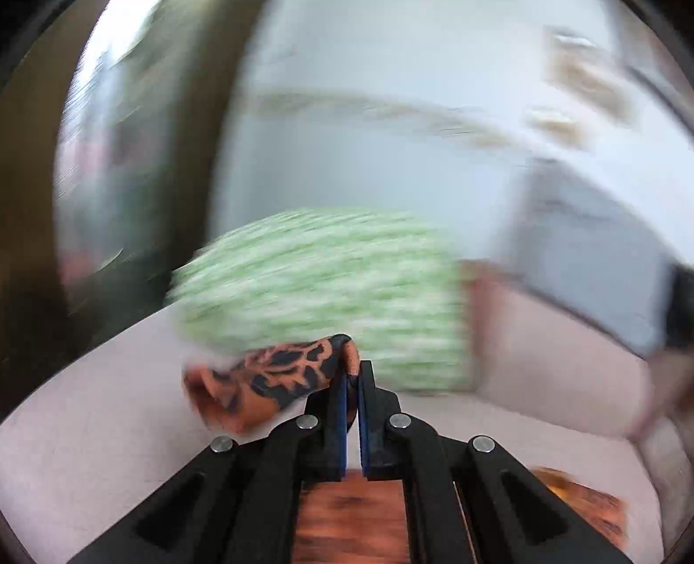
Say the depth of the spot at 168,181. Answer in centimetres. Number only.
68.6
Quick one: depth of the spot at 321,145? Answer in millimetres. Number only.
812
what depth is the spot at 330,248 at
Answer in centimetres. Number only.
45.7
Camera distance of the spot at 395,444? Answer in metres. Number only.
0.071
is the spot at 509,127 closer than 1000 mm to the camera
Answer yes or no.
yes
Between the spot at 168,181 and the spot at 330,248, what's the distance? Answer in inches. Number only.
25.3
